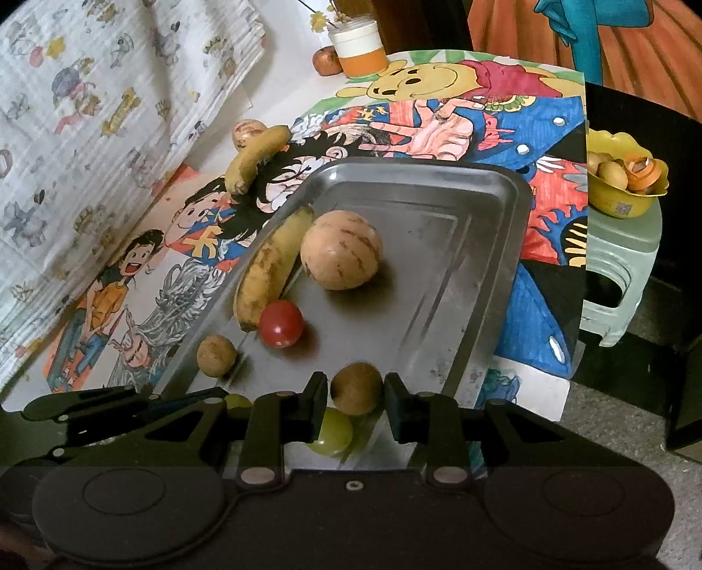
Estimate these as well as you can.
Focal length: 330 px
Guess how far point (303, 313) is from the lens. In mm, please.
226 mm
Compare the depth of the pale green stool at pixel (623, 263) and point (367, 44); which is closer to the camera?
point (367, 44)
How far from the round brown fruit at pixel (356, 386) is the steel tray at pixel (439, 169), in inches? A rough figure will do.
8 in
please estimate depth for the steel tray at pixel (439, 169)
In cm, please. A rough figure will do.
25 cm
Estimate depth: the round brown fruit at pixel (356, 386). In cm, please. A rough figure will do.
14 cm
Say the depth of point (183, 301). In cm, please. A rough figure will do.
27 cm
